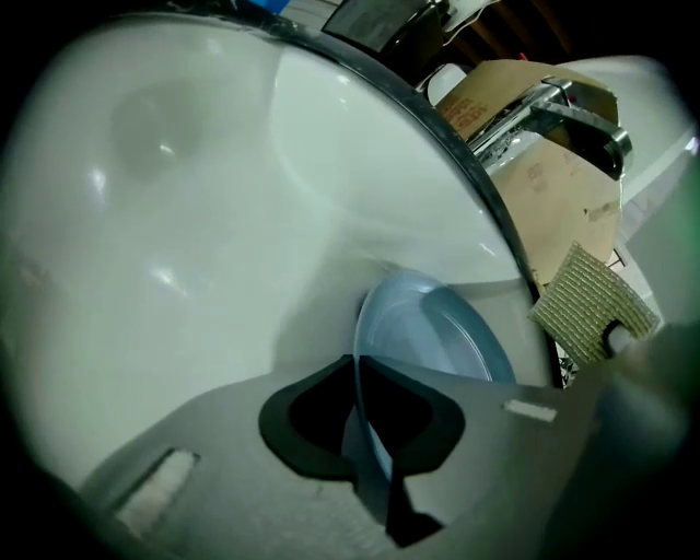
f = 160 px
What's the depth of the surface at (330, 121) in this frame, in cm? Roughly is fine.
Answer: 10 centimeters from the camera.
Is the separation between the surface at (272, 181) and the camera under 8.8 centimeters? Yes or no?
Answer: no
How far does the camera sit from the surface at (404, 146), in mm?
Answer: That's 112 millimeters.
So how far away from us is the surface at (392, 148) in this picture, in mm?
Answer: Around 114 millimeters.
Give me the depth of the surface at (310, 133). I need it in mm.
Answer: Somewhere near 108 millimeters.
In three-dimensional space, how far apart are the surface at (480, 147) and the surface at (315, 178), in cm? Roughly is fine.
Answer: Looks like 18 centimeters.
